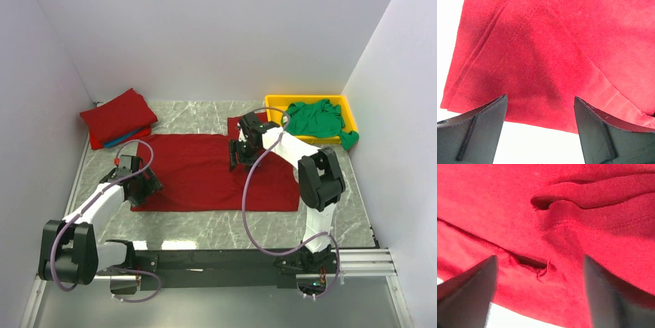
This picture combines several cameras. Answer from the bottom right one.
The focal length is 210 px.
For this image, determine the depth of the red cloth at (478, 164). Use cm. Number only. 17
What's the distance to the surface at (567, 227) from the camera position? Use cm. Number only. 18
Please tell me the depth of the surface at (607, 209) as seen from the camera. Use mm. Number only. 159
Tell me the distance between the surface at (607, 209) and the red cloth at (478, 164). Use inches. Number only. 4
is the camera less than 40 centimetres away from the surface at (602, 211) yes
